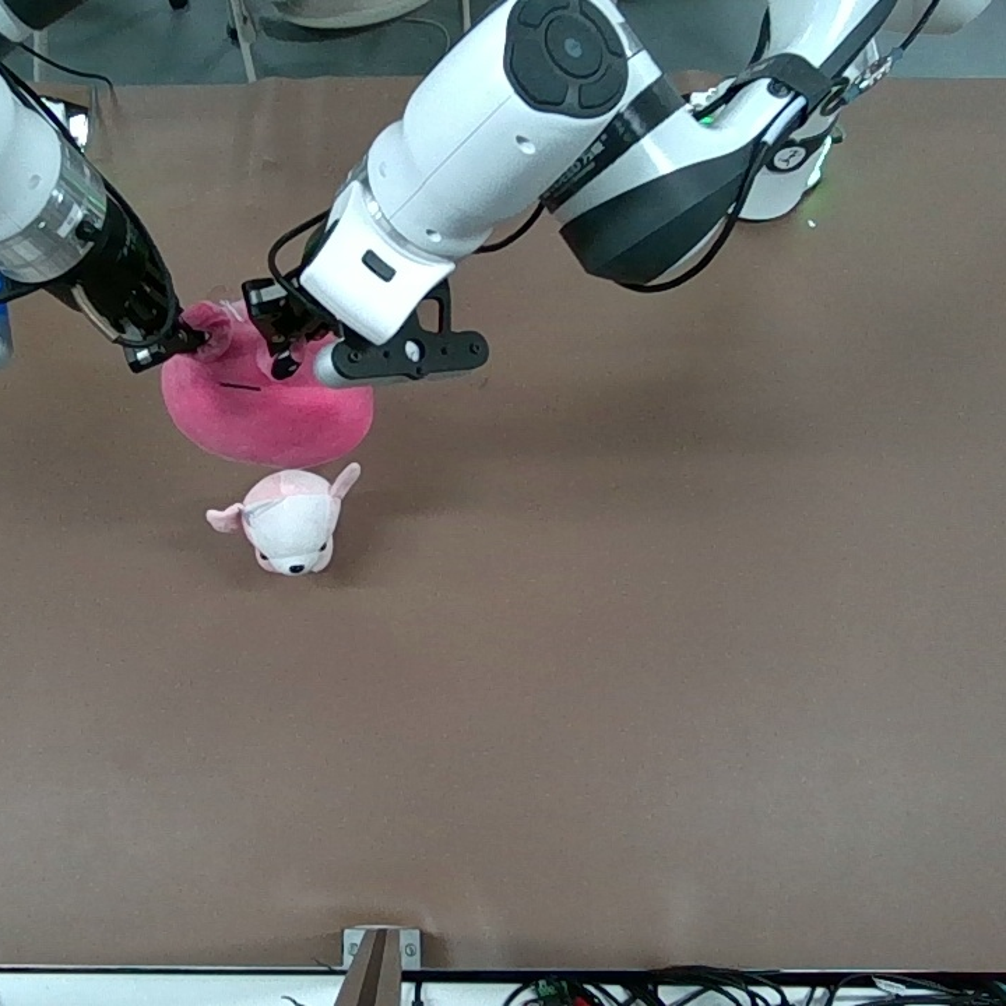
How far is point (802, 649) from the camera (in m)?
1.068
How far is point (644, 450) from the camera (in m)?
1.161
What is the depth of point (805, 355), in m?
1.202
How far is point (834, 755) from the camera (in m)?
1.024
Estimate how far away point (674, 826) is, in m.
1.001
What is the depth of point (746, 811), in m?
1.007
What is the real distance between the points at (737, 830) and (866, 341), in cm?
65.4
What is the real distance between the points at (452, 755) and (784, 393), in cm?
63.2
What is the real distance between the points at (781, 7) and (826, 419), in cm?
70.2
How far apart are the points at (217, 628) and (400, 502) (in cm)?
26.9
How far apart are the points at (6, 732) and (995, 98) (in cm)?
161.1
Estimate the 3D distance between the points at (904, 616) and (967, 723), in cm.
13.0
